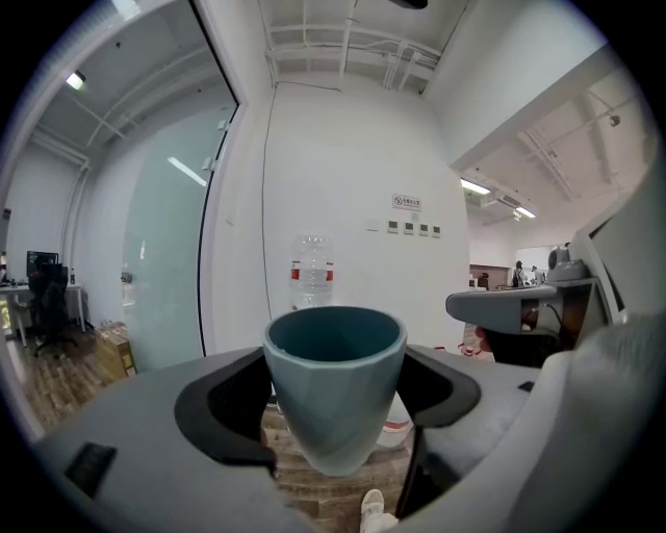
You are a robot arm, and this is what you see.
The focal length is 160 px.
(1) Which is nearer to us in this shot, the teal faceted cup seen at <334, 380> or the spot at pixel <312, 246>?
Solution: The teal faceted cup seen at <334, 380> is in front.
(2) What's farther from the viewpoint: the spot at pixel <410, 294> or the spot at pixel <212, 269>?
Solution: The spot at pixel <410, 294> is deeper.
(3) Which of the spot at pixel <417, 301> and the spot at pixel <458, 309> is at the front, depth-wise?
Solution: The spot at pixel <458, 309>.
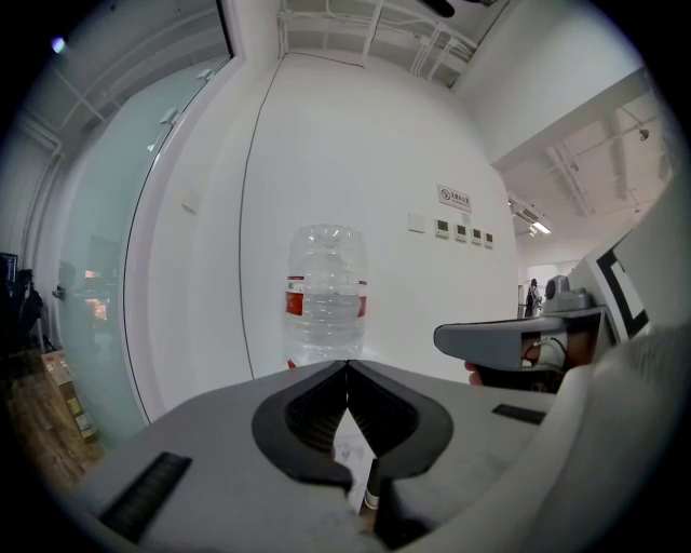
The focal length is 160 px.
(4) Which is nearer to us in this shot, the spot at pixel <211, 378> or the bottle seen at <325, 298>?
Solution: The bottle seen at <325, 298> is in front.
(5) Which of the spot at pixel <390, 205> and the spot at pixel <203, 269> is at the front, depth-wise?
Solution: The spot at pixel <203, 269>.
